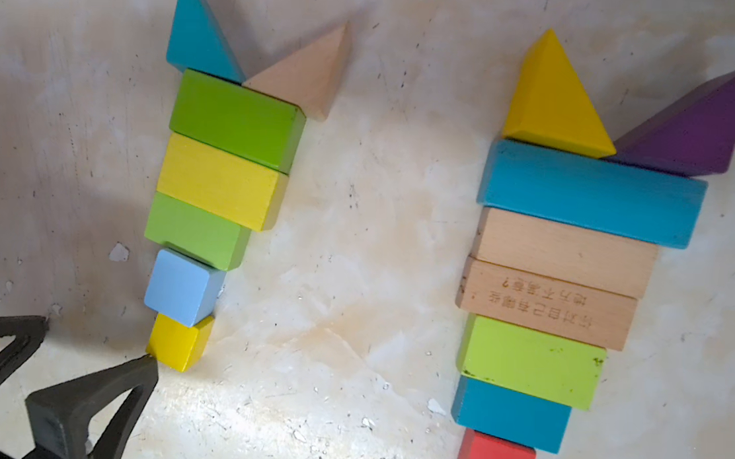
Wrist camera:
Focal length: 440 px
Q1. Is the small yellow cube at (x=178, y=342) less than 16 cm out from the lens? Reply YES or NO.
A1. NO

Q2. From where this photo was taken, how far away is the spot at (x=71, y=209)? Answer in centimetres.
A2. 24

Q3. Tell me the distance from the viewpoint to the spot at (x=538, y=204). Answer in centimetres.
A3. 23

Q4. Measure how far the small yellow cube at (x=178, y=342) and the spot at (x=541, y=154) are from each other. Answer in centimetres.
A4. 20

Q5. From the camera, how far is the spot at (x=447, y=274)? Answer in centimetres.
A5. 25

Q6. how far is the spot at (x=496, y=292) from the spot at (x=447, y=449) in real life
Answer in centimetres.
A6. 9

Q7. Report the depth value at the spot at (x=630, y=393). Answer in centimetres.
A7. 25

